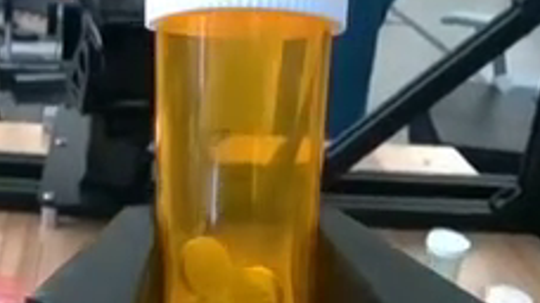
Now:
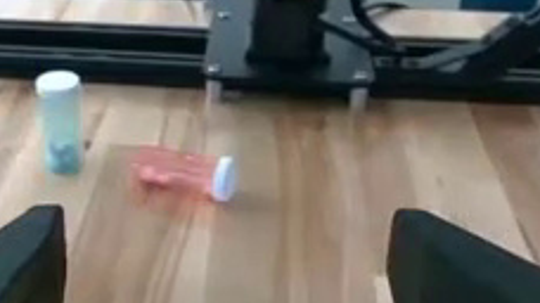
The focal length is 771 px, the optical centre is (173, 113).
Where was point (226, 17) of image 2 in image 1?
[63, 144]
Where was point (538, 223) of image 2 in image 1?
out of view
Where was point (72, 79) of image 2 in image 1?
out of view
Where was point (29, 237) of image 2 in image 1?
on the gripper
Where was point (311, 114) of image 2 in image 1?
hidden
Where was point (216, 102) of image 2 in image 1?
[51, 228]
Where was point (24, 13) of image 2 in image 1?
out of view
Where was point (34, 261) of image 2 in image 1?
on the gripper
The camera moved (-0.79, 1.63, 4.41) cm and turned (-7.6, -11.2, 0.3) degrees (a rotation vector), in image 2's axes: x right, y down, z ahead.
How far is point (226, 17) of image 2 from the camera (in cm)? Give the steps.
Match in image 1: (63, 144)
Lens distortion: small
With the camera's turn undone = (63, 144) rotated by (7.6, 11.2, -0.3) degrees = (214, 42)
Shift in y = 42 - 17 = 25 px
Pixels from centre = 42 - 113 = -71 px
Depth = (focal length × move down - pixels from centre × move ahead) / shift = (771 × 1.63 - (-71) × 4.41) / 25 = (1256.73 - (-313.11)) / 25 = 1569.84 / 25 = 62.8 cm
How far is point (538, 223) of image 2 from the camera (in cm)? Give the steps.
Match in image 1: out of view, so can't triangulate
Estimated depth ≈ 44.0 cm
